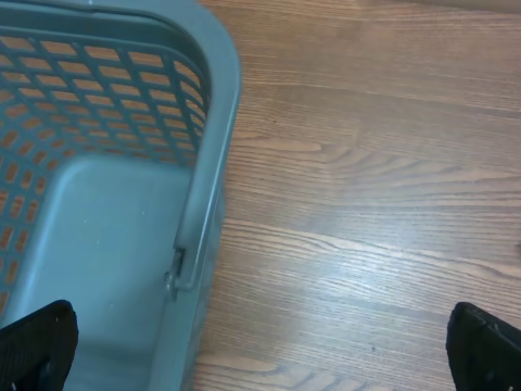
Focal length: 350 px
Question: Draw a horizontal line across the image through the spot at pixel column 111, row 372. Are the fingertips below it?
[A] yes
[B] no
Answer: B

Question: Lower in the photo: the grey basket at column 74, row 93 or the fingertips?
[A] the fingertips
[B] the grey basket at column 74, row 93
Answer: A

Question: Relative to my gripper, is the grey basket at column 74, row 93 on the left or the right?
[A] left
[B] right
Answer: A

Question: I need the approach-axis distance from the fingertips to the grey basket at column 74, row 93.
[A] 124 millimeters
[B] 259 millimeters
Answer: B

